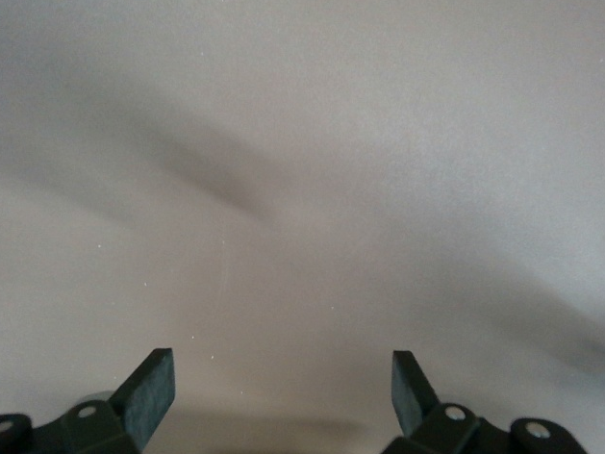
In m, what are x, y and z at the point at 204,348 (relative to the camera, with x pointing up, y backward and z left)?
(-0.102, -0.310, 0.082)

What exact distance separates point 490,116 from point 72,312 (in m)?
0.34

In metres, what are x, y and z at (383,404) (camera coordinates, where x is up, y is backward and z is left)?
(-0.169, -0.352, -0.077)

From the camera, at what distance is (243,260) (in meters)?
0.28

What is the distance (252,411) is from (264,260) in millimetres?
158

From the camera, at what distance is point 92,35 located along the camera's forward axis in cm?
21.7

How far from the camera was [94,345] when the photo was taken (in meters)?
0.30

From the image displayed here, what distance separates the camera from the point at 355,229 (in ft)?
0.91

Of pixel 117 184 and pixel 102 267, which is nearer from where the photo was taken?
pixel 117 184

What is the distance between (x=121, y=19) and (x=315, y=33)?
0.11m

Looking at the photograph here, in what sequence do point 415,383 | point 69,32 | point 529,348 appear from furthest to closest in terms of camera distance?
point 529,348 → point 69,32 → point 415,383

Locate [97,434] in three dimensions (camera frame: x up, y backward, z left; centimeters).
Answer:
(-5.2, -9.3, 5.2)

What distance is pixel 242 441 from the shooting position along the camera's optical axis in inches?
14.04

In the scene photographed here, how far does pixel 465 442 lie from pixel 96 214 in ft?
0.84

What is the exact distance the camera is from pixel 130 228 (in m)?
0.26

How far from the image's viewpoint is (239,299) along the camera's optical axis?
0.965ft

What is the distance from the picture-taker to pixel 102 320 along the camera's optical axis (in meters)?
0.29

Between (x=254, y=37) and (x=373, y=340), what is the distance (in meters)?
0.25

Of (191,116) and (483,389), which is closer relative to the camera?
(191,116)

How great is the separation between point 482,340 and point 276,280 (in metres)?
0.20

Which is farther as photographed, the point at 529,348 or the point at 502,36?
the point at 529,348

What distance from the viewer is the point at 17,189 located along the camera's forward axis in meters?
0.25

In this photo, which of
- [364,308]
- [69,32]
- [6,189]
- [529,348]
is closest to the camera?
[69,32]
